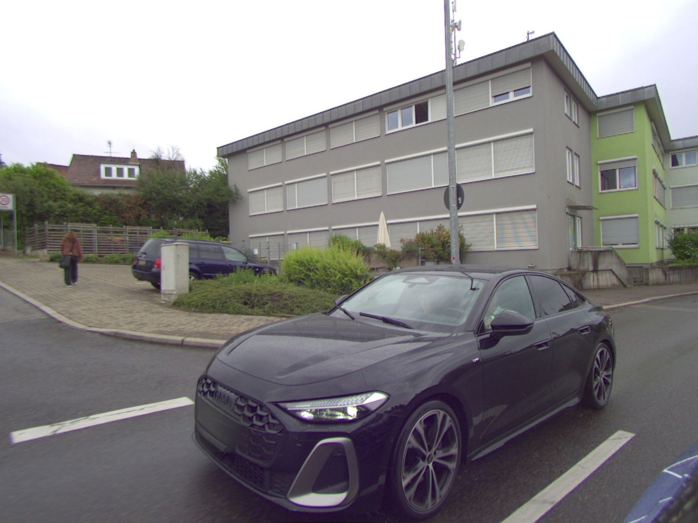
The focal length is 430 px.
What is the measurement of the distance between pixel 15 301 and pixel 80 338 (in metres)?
4.76

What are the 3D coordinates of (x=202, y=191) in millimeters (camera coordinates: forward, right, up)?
(31171, -10752, 4971)

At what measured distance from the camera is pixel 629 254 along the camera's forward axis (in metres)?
25.5

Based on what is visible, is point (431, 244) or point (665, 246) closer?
point (431, 244)

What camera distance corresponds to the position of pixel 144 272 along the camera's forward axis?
11.2m

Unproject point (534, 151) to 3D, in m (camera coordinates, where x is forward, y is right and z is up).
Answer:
(19.11, 8.03, 4.59)

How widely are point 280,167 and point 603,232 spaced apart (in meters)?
20.3

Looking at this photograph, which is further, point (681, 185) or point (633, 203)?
point (681, 185)

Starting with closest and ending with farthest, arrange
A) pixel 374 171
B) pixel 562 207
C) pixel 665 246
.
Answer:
1. pixel 562 207
2. pixel 374 171
3. pixel 665 246

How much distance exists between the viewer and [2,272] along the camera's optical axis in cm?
1588

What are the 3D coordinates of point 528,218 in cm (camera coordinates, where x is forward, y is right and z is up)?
(1929, 785, 180)

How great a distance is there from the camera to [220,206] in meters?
34.0

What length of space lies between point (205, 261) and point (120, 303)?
2677mm

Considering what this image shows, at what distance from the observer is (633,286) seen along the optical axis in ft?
74.0

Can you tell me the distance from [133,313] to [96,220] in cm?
2319

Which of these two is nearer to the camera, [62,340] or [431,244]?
[62,340]

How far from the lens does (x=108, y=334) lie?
7.18 meters

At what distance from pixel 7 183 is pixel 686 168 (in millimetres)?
49394

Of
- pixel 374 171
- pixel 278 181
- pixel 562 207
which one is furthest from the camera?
pixel 278 181

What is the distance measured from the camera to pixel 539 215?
19.0m

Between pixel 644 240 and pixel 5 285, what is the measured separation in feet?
97.3

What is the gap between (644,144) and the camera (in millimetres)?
24959

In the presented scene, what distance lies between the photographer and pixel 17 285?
40.7ft
